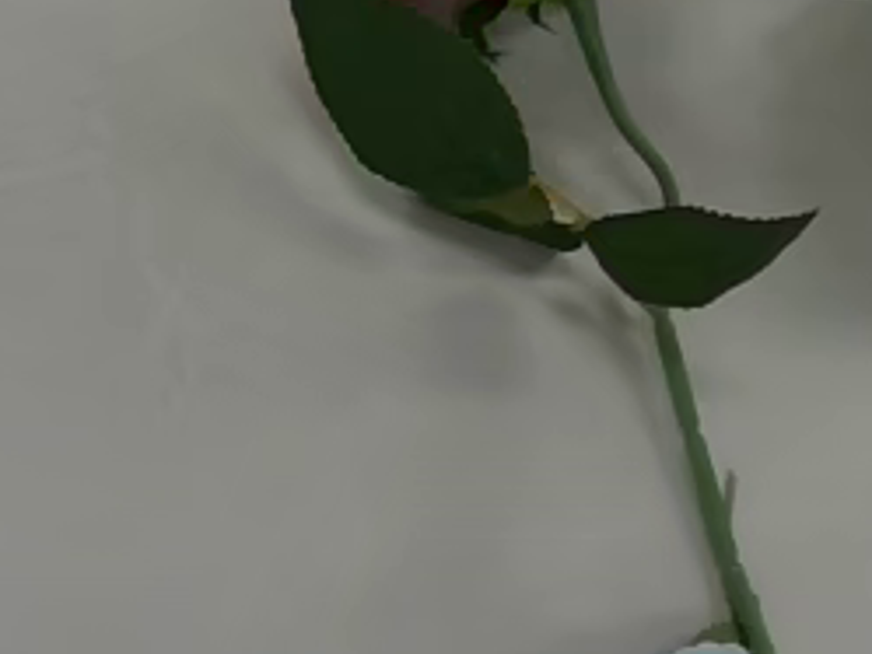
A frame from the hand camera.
- Give an estimate of the distance between the thin green rose stem seen at (716, 508) and the big green leaf seen at (418, 106).
1: 6.9 centimeters
2: 12.8 centimeters
- 2: 12.8 centimeters
- The big green leaf seen at (418, 106) length?
1: 6.2 centimeters
2: 3.4 centimeters
- 1: 6.2 centimeters
